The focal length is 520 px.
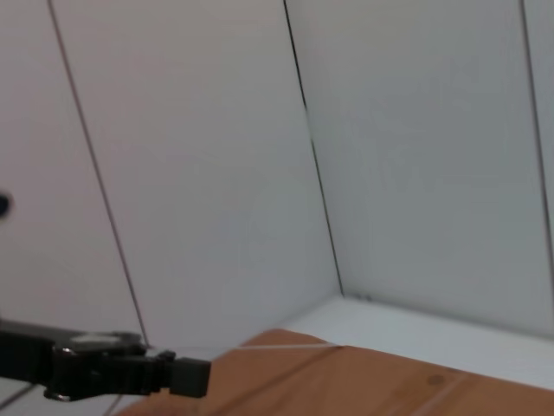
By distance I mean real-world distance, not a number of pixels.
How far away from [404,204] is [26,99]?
52.4 centimetres

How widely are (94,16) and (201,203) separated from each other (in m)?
0.276

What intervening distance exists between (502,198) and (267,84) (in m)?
0.382

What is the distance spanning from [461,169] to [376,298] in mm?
284

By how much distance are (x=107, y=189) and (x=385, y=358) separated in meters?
0.414

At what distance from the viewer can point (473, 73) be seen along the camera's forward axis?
658mm

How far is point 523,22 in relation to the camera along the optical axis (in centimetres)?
59.9

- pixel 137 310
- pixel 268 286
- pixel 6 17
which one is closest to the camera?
pixel 6 17

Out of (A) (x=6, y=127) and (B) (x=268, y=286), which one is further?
(B) (x=268, y=286)

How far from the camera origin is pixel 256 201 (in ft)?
2.681

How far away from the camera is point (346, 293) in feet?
3.060

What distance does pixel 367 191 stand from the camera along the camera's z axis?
2.726 feet

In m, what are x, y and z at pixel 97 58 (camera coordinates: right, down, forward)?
(-0.229, -0.186, 0.654)

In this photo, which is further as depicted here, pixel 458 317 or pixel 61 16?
pixel 458 317

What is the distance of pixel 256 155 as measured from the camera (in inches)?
32.00

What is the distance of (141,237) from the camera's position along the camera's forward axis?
27.59 inches

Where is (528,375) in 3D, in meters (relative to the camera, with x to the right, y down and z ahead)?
(0.282, 0.191, 0.609)

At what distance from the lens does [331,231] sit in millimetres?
915

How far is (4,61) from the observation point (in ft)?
1.934

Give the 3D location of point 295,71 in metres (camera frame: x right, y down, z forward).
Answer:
(0.021, -0.224, 0.854)

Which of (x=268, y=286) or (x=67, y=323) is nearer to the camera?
(x=67, y=323)

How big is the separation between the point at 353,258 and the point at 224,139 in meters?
0.305

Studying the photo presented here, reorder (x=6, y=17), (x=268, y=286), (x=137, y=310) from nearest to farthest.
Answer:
1. (x=6, y=17)
2. (x=137, y=310)
3. (x=268, y=286)
